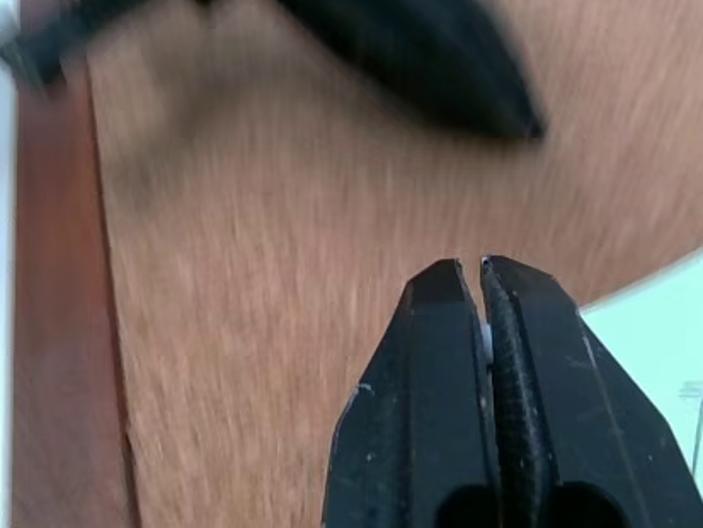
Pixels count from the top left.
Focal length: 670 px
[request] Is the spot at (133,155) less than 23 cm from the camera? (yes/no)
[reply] yes
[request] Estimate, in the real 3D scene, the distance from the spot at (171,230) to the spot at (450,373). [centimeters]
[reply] 8.7 cm
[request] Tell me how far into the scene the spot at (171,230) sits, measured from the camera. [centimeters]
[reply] 14.0 cm
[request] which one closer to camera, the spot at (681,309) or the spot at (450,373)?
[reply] the spot at (450,373)
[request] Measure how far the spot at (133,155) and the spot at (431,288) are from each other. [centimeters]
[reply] 9.6 cm
